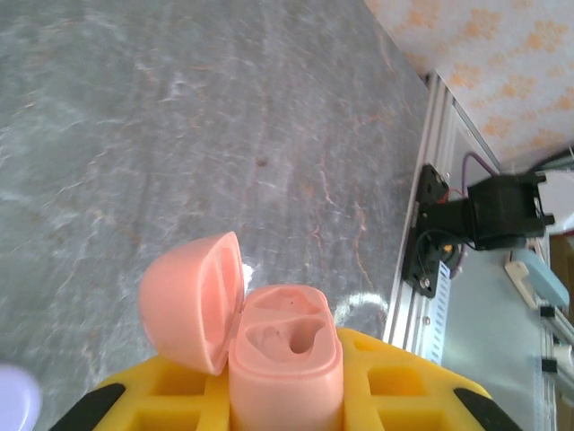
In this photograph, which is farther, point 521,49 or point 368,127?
point 521,49

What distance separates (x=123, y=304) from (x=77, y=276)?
0.113 feet

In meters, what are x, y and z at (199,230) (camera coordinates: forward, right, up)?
(0.283, -0.067, -0.011)

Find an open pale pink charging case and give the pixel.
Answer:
(285, 359)

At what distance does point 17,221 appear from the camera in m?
0.208

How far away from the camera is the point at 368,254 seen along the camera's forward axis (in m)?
0.416

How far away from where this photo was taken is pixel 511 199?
39.4 cm

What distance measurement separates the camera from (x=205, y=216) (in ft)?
0.948

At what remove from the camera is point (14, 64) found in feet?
0.730

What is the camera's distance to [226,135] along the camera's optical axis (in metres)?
0.317

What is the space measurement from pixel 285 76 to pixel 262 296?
0.342 meters

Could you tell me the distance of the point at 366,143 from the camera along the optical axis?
45.6cm

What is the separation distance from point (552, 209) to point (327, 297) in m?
0.258

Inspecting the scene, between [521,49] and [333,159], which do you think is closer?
[333,159]

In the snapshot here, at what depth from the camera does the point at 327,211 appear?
38.4 centimetres

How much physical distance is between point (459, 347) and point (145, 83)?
531 mm

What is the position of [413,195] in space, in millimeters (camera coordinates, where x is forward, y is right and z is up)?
(512, 191, 31)

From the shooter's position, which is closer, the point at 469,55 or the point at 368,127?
the point at 368,127
